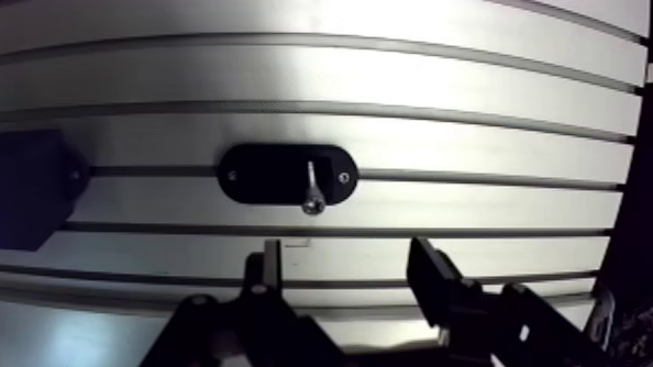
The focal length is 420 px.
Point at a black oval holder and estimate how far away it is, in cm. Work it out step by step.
Pixel: (258, 174)
Edge pixels: (216, 174), (358, 174)
Span in pixels = 358 - 216 = 142 px
Physical span ≈ 10.6 cm
Distance = focal length × physical span / span in pixels = 420 × 10.6 / 142 = 31.4 cm
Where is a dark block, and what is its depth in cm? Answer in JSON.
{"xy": [11, 187], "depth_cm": 25.0}
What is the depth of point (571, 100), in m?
0.289
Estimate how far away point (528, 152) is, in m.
0.309
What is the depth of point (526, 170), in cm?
31.5
